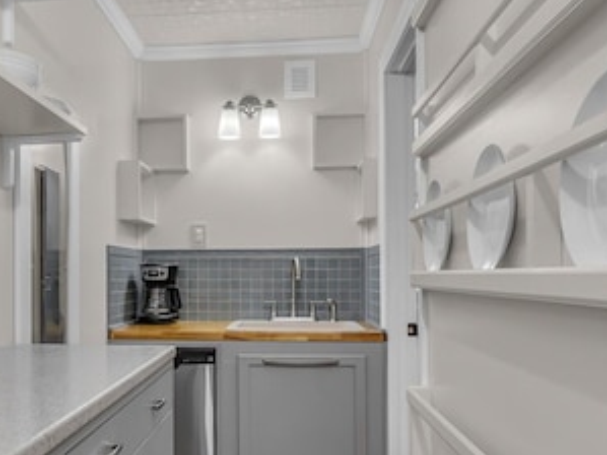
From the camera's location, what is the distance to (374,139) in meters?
3.37

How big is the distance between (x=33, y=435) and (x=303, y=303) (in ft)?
9.66

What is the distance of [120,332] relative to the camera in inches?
114

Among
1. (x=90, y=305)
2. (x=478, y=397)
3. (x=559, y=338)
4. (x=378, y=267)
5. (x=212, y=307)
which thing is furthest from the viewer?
(x=212, y=307)

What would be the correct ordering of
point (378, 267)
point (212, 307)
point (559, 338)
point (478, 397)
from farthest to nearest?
point (212, 307)
point (378, 267)
point (478, 397)
point (559, 338)

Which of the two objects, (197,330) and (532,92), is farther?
(197,330)

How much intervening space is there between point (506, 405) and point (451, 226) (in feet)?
1.66

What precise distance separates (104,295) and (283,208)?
1.25m

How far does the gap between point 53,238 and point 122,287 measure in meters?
0.97

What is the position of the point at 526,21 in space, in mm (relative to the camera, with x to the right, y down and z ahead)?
(318, -301, 1062)

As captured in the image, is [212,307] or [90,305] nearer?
[90,305]

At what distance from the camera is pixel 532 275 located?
91cm

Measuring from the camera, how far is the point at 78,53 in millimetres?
2629

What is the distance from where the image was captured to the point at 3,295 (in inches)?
70.8

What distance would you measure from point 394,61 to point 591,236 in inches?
84.2

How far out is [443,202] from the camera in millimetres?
1389

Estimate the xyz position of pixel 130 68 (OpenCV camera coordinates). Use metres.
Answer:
(-0.97, -0.89, 3.58)

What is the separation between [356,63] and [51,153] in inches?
79.9

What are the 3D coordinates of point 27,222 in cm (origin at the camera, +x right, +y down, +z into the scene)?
(-89, -2, 197)

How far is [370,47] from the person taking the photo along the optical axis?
362 centimetres

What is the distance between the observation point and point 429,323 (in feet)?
5.88

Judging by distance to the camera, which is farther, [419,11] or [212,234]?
[212,234]

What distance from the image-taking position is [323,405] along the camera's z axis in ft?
9.69
